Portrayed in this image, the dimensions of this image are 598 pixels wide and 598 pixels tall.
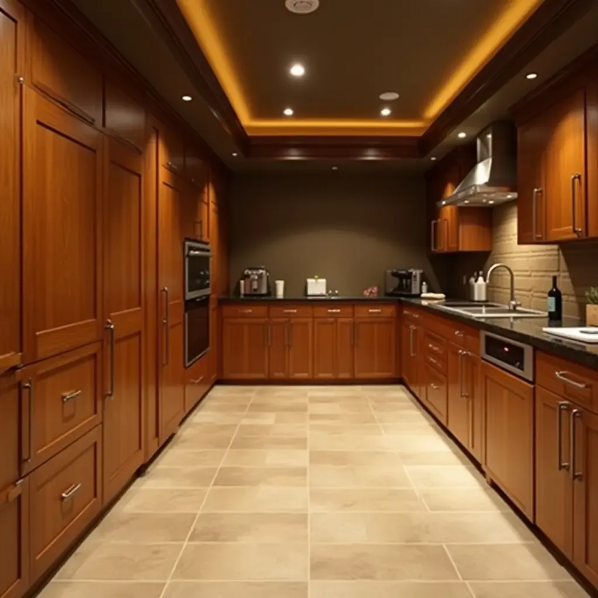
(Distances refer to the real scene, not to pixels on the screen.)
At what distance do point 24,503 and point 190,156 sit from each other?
2.95m

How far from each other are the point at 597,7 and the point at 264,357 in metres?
4.06

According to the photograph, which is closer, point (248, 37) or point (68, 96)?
point (68, 96)

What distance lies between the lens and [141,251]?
9.36 feet

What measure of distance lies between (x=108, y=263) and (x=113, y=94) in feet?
2.75

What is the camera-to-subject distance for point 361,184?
5.95 meters

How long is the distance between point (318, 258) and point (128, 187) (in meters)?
3.53

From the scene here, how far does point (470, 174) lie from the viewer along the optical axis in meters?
4.07

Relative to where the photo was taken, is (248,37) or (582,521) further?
(248,37)

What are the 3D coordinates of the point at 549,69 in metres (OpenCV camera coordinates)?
(1.36, -1.24, 2.71)

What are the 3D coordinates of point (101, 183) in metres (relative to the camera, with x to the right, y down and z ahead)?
(-0.91, -0.54, 2.31)

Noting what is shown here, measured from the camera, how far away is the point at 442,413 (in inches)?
146

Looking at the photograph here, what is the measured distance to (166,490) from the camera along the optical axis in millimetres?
2760

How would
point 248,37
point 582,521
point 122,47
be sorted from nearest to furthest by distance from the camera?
1. point 582,521
2. point 122,47
3. point 248,37

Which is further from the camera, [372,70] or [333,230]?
[333,230]

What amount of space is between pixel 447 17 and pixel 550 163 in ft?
3.30

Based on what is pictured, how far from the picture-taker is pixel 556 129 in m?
2.79

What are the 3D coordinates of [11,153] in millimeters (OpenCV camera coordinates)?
(-932, -472, 1622)

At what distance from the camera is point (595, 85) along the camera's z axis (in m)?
2.45

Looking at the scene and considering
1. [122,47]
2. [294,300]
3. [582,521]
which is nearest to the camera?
[582,521]

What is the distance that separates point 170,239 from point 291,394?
7.35 ft

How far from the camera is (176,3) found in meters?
2.50

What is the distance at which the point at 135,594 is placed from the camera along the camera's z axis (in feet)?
6.03
